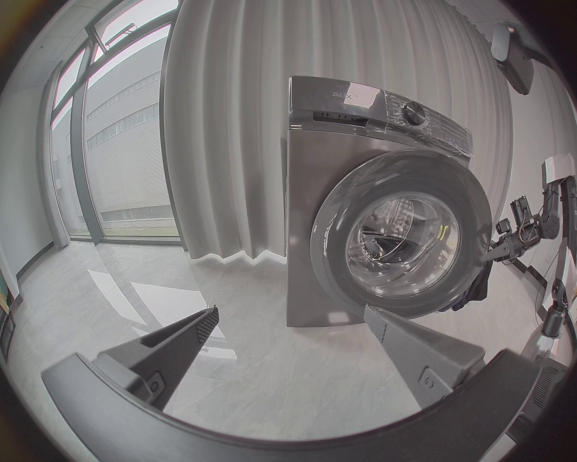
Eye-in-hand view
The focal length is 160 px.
- farther from camera (the surface at (261, 204) vs the surface at (274, 314)): surface at (261, 204)
- the surface at (311, 340) / the surface at (261, 204) distance (centimetres): 74.4
- the surface at (311, 340) depth (centimetres): 56.0
- nearer to lens (the surface at (173, 259) / the surface at (161, 299)): surface at (161, 299)
- closer: the surface at (301, 304) or the surface at (252, 190): surface at (301, 304)
- Euclidean distance the surface at (301, 304) to the surface at (274, 314) (centimetres): 23.1
